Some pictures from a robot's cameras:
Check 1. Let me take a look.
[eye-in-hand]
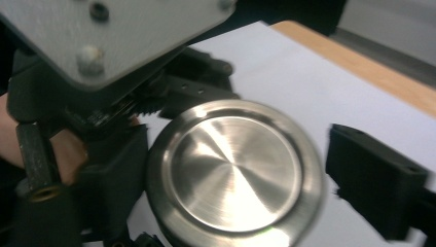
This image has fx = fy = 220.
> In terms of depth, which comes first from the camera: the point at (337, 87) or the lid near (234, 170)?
lid near (234, 170)
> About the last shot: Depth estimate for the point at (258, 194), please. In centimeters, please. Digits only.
7.0
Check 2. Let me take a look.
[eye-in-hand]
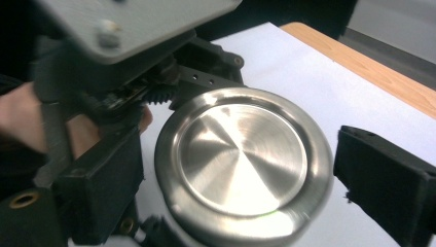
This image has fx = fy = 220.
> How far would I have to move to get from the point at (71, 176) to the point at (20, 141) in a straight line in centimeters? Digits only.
12.9
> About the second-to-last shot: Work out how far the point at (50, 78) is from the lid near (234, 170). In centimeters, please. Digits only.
7.0
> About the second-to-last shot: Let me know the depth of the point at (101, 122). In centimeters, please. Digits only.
8.1
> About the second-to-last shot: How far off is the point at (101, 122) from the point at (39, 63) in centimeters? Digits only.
2.8
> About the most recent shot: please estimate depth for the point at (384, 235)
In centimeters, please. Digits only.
23.2
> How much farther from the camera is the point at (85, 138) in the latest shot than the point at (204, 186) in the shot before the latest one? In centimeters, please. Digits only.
2.6
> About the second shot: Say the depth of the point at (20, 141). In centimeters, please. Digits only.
14.9
